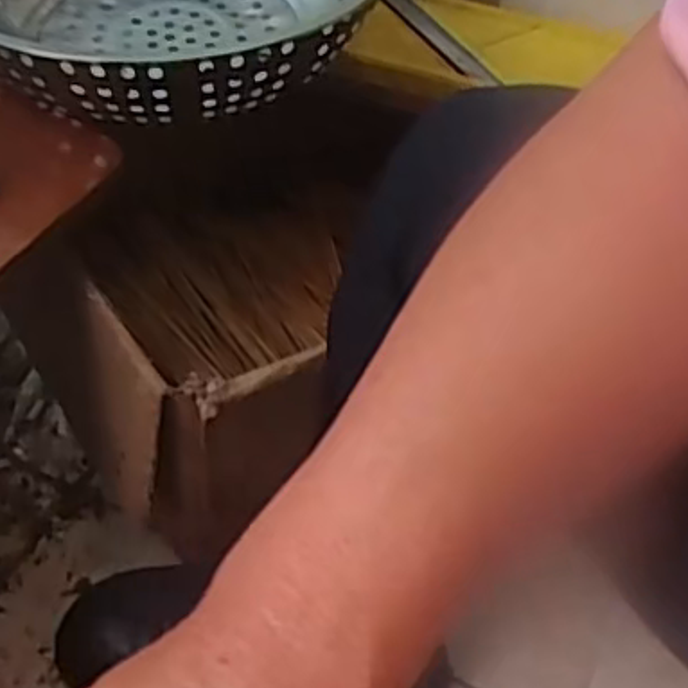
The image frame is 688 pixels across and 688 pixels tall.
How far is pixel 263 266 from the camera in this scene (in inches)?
32.43

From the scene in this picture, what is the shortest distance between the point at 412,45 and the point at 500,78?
0.232ft

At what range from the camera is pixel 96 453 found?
0.693 metres

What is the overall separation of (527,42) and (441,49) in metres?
0.066

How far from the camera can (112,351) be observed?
60.1 cm

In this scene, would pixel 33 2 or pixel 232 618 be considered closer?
pixel 232 618

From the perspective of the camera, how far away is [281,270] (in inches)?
32.59

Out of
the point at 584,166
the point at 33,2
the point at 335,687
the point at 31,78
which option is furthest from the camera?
the point at 33,2

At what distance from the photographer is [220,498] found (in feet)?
2.270

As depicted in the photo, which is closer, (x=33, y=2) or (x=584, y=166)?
(x=584, y=166)

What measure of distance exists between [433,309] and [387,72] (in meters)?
0.493

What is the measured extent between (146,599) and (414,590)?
52.2 cm

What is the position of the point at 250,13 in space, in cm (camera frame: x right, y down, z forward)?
(-6.9, -24.5, 73.6)

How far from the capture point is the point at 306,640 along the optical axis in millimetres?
213

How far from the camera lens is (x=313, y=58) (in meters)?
0.609

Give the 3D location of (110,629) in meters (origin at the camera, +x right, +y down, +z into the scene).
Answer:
(-0.154, 0.188, 0.678)

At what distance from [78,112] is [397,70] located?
232 millimetres

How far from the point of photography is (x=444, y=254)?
0.925 feet

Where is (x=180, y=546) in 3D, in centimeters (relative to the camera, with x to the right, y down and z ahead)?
(-11.6, 14.4, 72.8)

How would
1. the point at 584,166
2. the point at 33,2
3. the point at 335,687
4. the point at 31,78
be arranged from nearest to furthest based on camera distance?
1. the point at 335,687
2. the point at 584,166
3. the point at 31,78
4. the point at 33,2

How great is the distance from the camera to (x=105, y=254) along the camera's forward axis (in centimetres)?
78.1

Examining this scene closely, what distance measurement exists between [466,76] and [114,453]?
0.365 metres

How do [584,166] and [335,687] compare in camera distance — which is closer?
[335,687]
